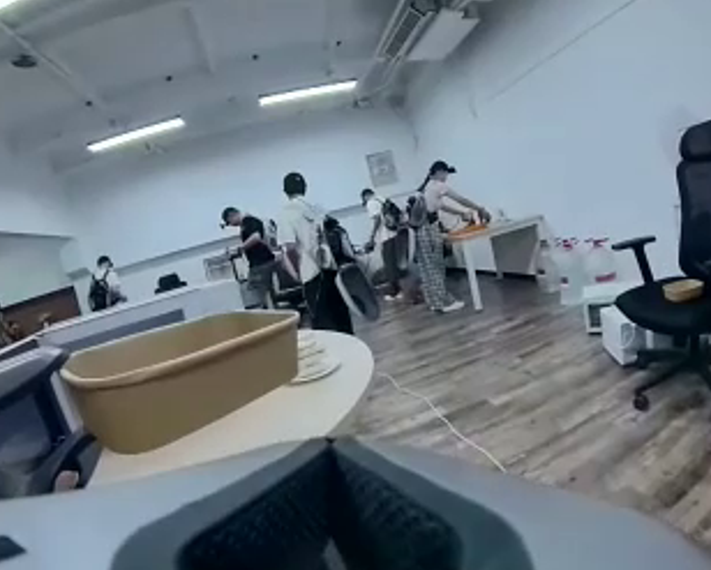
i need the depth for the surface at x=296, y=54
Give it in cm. 376.7 cm, roughly.
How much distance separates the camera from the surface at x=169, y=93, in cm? The surface at x=169, y=93 sits about 355.6 cm away.
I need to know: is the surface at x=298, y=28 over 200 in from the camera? Nope.
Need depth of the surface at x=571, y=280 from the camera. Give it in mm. I'd estimate 2538 mm.
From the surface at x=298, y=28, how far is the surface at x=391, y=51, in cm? Somewhere around 110.0 cm.
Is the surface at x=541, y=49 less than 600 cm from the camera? Yep.
